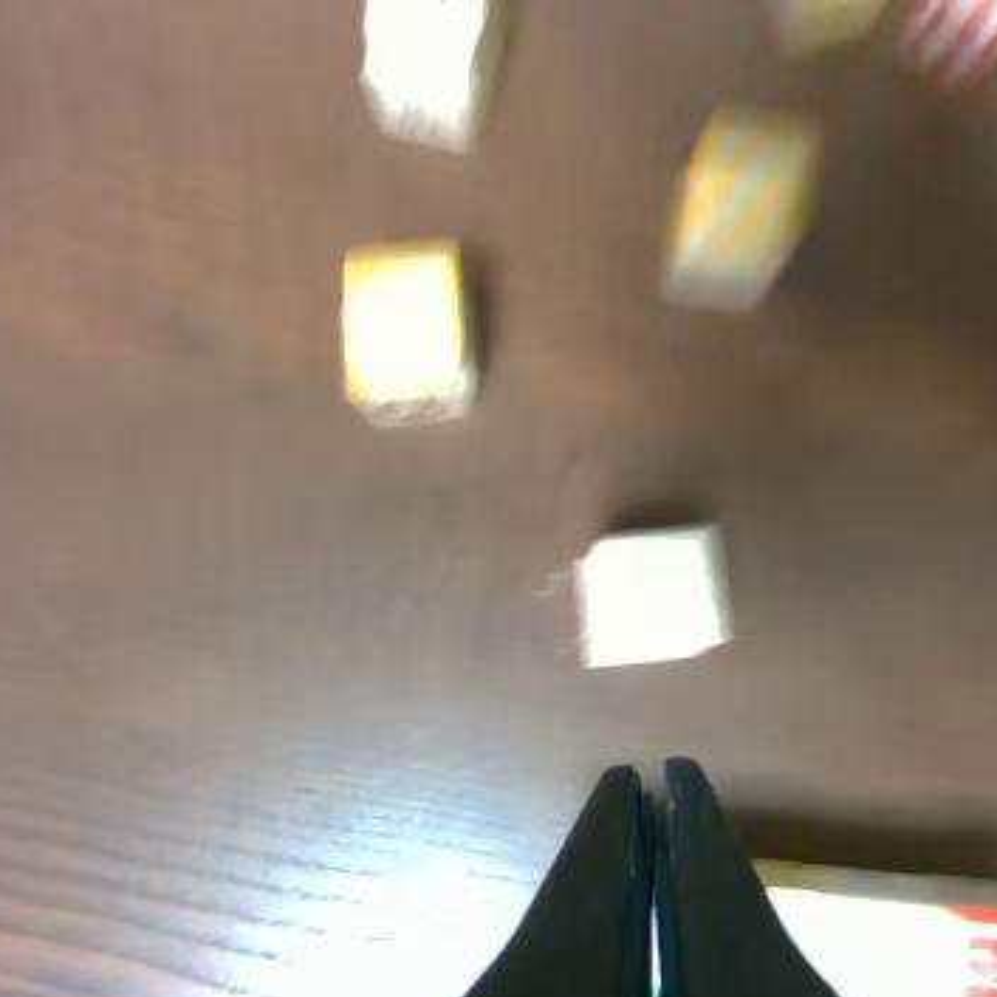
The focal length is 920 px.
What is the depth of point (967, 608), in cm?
28.1
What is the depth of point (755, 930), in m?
0.06
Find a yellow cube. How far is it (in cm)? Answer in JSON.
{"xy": [408, 357], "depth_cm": 26.2}
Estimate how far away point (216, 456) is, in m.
0.29
